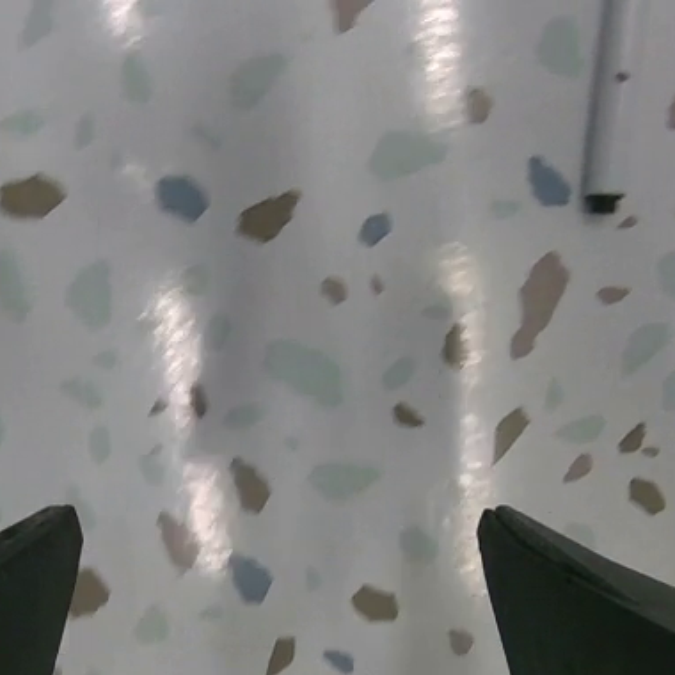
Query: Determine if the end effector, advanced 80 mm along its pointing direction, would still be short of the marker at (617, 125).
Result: Yes
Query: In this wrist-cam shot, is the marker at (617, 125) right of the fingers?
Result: Yes
